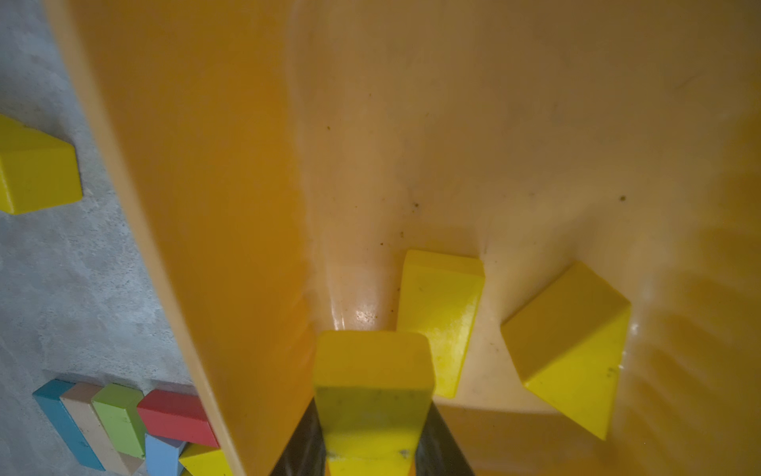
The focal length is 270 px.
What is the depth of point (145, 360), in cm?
19.8
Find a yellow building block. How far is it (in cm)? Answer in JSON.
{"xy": [370, 371], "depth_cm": 7.0}
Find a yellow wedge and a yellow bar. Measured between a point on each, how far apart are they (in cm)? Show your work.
Yellow wedge: pixel (572, 341), depth ≈ 9.0 cm
Yellow bar: pixel (438, 317), depth ≈ 10.7 cm
Offset across the image ≈ 4.1 cm
Depth offset = 10.7 − 9.0 = 1.7 cm
Total distance = √(offset across the image² + depth offset²) = √(4.1² + 1.7²) = 4.4 cm
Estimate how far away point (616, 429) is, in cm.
11.6
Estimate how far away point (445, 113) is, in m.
0.093
